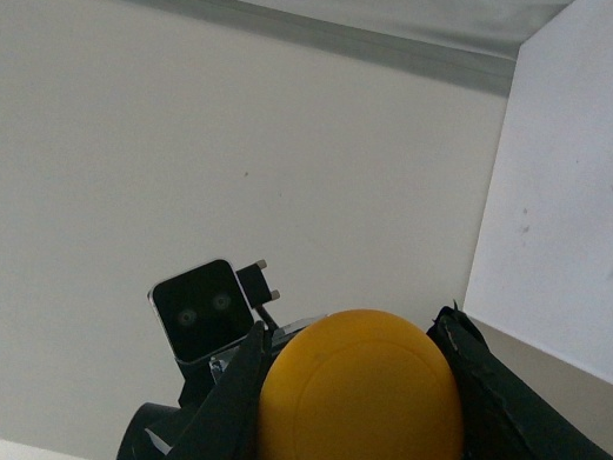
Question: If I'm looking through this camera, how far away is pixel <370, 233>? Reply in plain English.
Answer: Judging by eye, pixel <370, 233> is 82.7 cm from the camera.

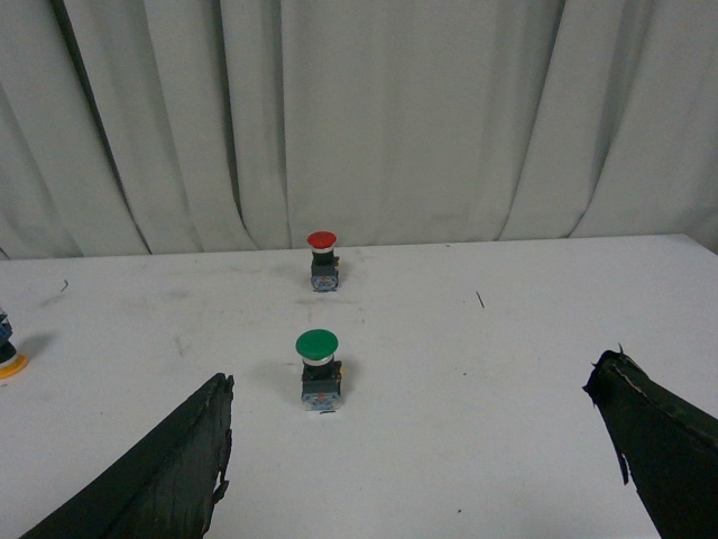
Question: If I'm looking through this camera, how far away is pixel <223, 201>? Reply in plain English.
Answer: Judging by eye, pixel <223, 201> is 65.6 cm from the camera.

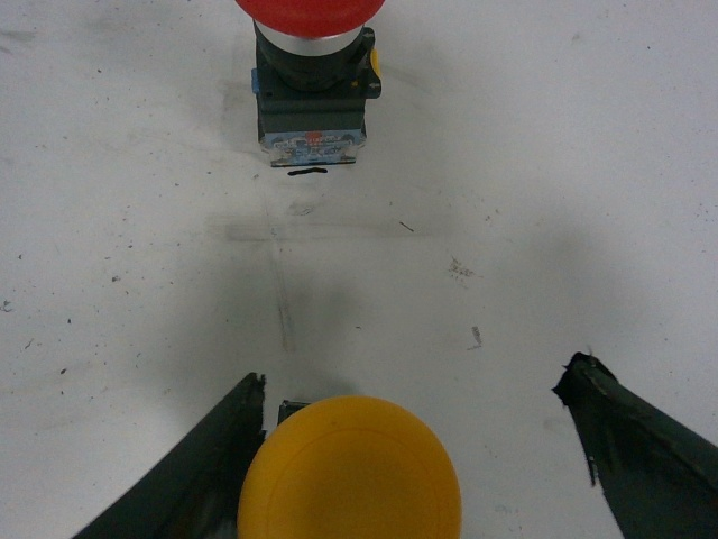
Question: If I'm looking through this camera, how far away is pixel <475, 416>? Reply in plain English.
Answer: Judging by eye, pixel <475, 416> is 15.3 cm from the camera.

